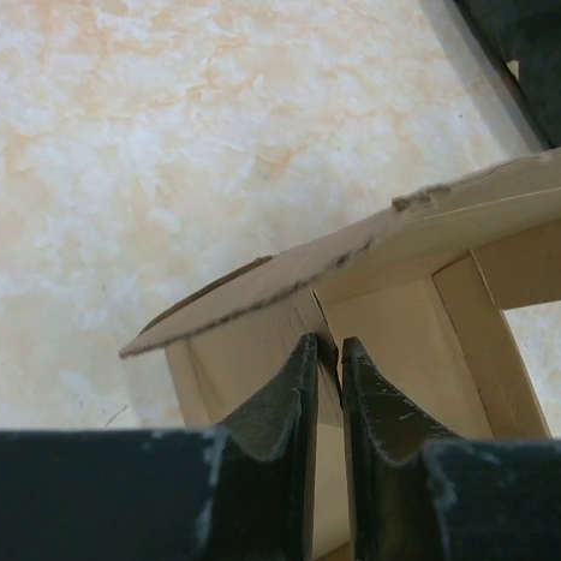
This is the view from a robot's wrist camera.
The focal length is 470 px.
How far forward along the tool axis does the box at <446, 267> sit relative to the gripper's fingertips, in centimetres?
about 20.4 cm
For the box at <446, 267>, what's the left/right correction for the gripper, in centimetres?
right 9.7 cm
